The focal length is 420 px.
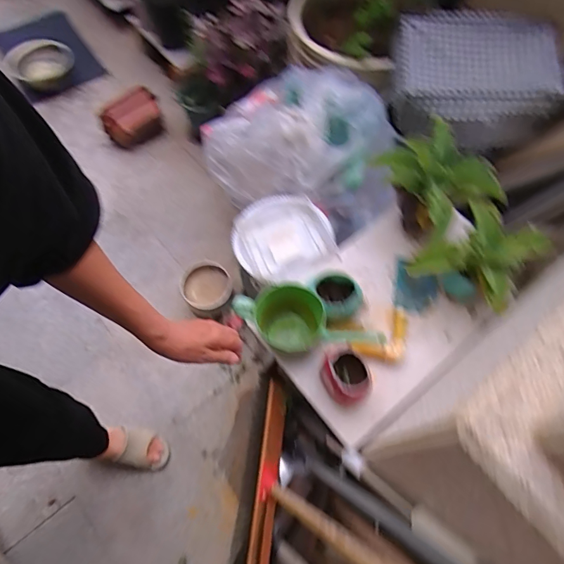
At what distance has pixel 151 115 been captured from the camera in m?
1.646

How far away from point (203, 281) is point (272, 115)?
20.60 inches

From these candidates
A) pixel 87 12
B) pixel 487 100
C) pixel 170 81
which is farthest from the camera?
pixel 87 12

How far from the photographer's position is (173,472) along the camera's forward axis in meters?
1.138

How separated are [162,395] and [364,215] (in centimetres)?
80.5

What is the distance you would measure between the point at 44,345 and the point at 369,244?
101.1 cm

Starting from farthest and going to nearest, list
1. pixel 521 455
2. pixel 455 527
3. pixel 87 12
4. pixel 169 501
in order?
1. pixel 87 12
2. pixel 169 501
3. pixel 455 527
4. pixel 521 455

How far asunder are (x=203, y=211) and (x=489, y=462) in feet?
4.259

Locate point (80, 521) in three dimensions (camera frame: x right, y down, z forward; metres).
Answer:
(-0.521, 0.621, 1.086)

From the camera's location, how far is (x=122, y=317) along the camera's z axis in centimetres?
52.1

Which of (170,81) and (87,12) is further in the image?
(87,12)

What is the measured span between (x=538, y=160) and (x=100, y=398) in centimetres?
141.0

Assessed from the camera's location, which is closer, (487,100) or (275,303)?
(275,303)

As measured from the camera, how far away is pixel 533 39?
48.29 inches

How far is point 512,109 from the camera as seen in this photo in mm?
1244

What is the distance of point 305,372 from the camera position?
0.908 m

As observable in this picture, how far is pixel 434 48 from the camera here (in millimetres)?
1236

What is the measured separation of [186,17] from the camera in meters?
1.435

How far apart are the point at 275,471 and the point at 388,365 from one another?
38.4 cm

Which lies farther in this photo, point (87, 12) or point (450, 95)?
point (87, 12)

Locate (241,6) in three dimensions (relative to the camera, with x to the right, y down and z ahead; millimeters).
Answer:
(-129, -873, 1328)

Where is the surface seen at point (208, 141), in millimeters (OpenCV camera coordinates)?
(-211, -405, 1210)

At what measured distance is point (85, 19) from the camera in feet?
6.448
